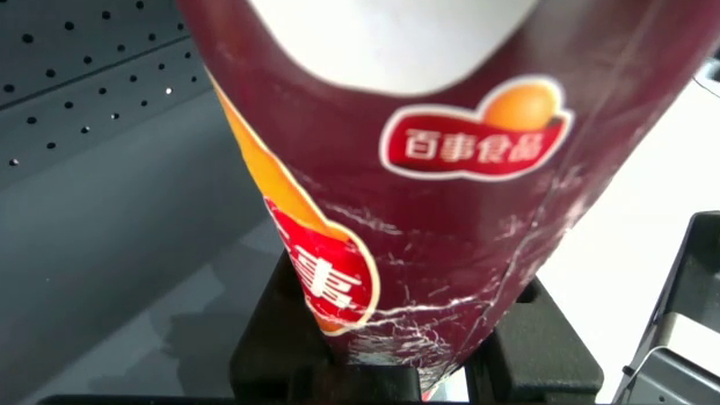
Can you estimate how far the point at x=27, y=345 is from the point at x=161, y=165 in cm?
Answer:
14.4 centimetres
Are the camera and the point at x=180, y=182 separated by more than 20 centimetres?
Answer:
yep
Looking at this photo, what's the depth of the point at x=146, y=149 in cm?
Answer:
30.9 centimetres
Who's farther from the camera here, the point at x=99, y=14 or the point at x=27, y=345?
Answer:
the point at x=99, y=14
